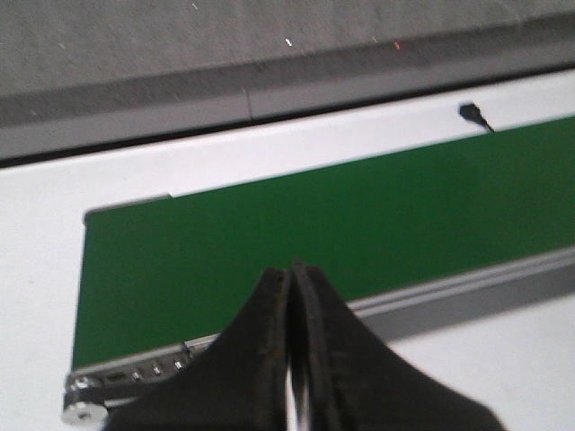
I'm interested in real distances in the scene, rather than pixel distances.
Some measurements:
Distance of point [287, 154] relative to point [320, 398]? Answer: approximately 50 centimetres
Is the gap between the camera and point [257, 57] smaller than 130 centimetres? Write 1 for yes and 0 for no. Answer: 1
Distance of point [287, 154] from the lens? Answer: approximately 56 centimetres
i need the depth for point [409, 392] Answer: approximately 6 centimetres
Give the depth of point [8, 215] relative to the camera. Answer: approximately 51 centimetres
